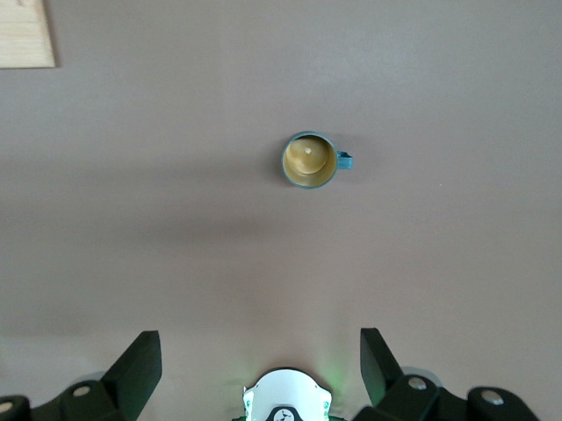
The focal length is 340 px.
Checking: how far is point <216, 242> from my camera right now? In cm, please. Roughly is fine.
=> Approx. 64 centimetres
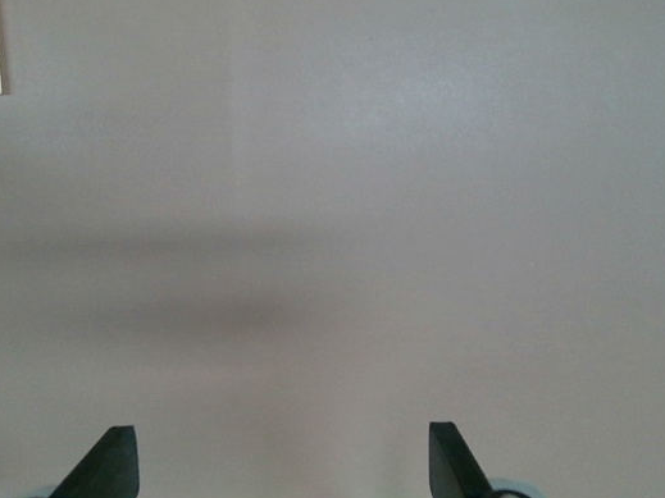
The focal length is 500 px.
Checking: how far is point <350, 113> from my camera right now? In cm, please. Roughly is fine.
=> Approx. 59 centimetres
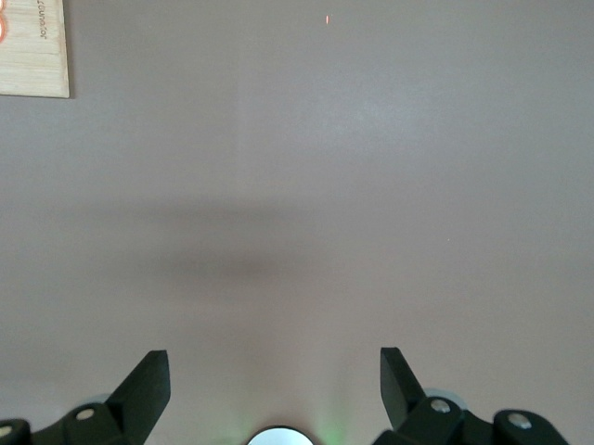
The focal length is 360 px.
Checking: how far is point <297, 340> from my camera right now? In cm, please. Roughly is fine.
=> Approx. 66 centimetres
